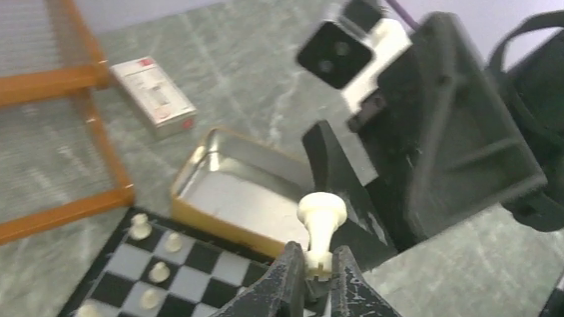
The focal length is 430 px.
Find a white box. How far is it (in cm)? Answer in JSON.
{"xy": [165, 108], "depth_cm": 52.8}
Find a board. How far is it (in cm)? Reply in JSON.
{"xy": [215, 268], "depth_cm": 45.5}
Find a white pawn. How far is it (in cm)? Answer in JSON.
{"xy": [142, 228], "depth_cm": 44.4}
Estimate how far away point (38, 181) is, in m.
0.460
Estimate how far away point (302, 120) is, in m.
0.643
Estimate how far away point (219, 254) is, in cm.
46.5
